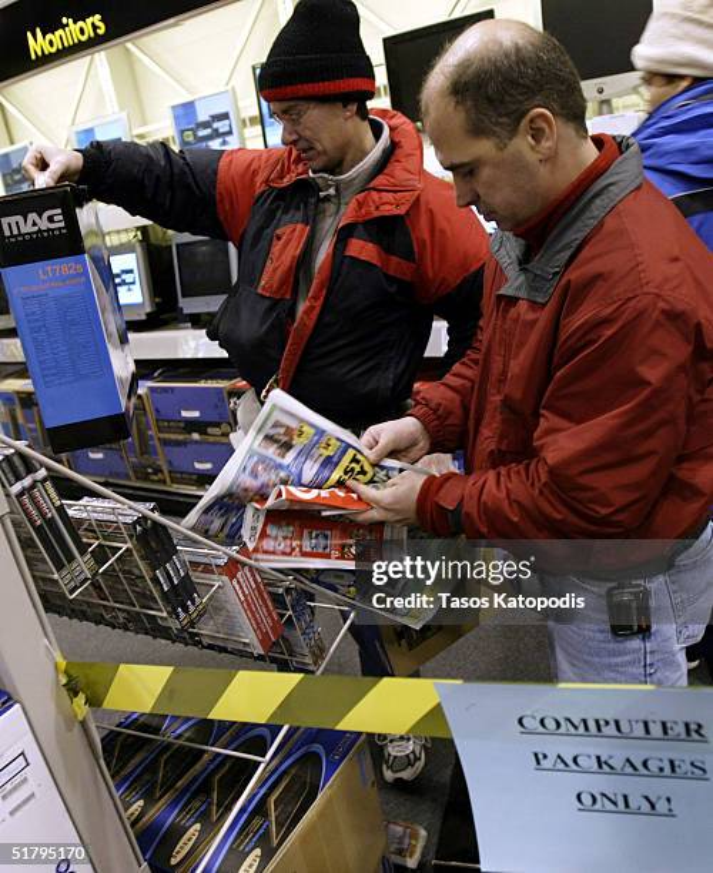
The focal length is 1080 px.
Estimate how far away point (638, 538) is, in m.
1.607
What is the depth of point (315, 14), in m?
2.032
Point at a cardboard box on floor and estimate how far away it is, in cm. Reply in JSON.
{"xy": [419, 644], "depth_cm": 177.1}
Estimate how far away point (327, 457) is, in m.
1.761
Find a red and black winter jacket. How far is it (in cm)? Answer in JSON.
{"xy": [354, 276], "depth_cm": 205.3}
